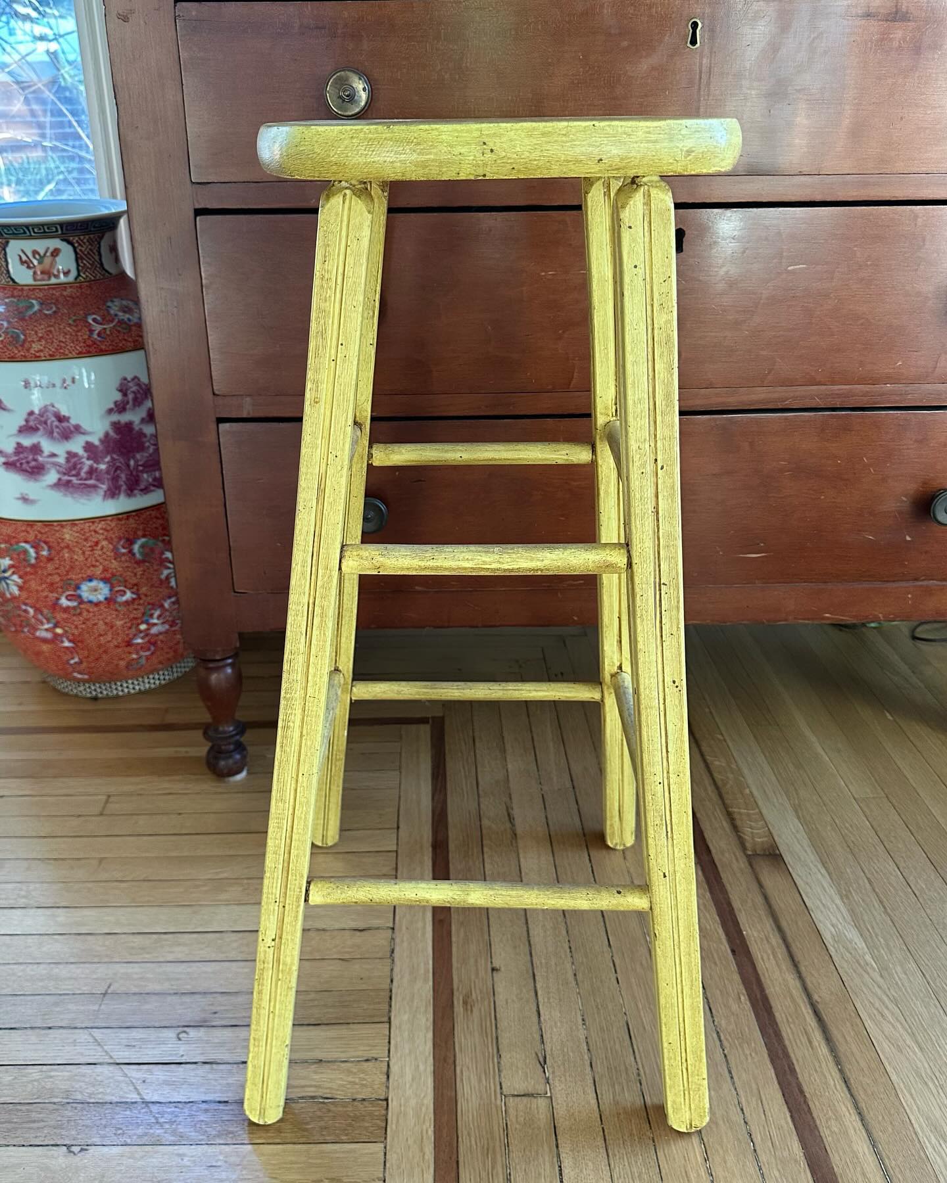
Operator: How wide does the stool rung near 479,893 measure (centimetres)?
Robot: Probably around 1.9 cm.
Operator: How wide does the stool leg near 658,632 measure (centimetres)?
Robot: Probably around 3.2 cm.
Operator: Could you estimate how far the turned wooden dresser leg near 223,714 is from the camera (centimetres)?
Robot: Looks like 172.9 cm.
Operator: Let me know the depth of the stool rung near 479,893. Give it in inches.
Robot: Somewhere near 49.9 in.
